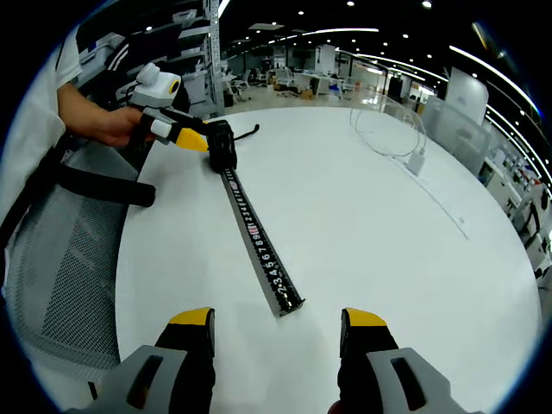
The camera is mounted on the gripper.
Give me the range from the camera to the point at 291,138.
approx. 16.0in

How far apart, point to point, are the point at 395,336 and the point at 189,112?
approx. 53.2in

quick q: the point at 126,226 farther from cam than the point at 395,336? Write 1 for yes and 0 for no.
1

